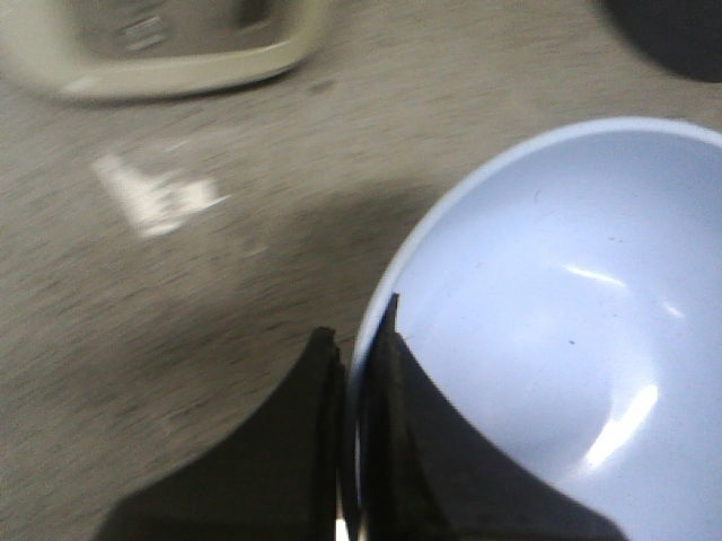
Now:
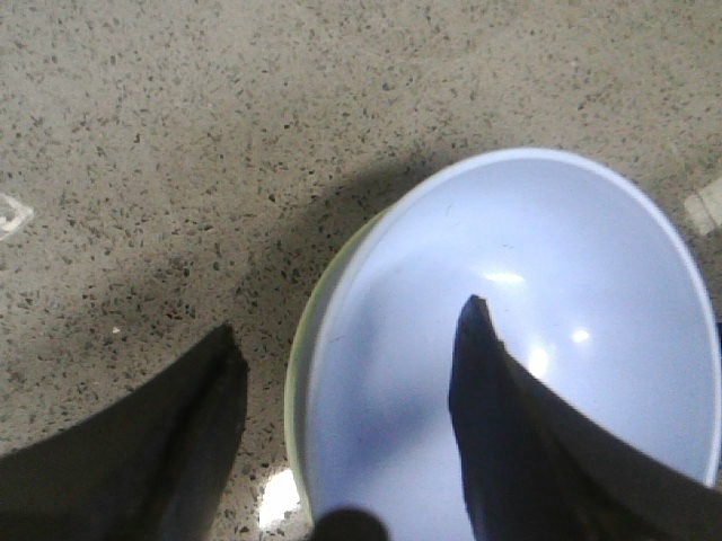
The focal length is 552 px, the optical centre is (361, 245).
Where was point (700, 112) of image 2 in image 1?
out of view
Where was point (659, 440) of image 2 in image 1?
out of view
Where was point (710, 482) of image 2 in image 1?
out of view
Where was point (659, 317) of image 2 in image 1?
out of view
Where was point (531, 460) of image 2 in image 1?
on the gripper
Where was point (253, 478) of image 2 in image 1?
hidden
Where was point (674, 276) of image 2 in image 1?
out of view
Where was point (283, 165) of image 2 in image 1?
hidden
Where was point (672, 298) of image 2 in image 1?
out of view
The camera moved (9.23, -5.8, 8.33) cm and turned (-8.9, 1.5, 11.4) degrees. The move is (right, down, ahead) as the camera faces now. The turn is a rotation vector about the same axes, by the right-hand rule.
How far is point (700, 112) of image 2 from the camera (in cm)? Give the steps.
Same point in image 1: out of view, so can't triangulate
Depth by eye ≈ 26.2 cm
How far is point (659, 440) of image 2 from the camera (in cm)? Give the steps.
Same point in image 1: out of view, so can't triangulate
Depth by eye ≈ 17.7 cm
